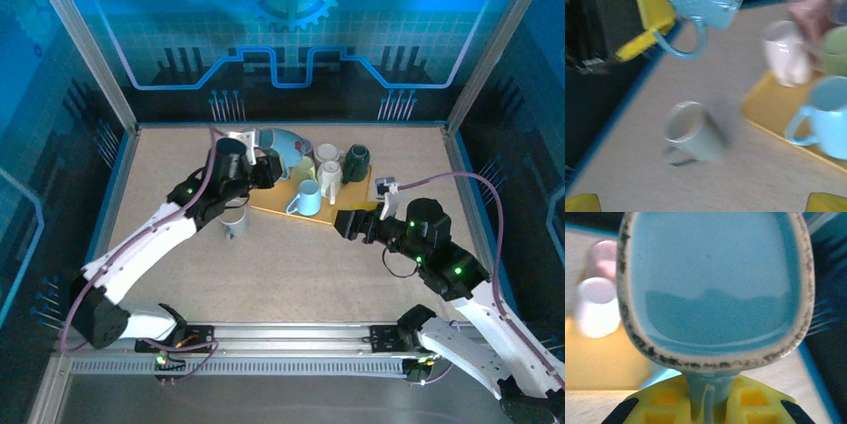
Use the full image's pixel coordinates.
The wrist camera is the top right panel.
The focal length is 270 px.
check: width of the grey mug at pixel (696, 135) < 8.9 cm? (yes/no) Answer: no
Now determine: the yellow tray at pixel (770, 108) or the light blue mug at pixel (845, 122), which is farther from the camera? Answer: I think the yellow tray.
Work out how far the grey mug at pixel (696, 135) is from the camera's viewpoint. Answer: Roughly 42.2 cm.
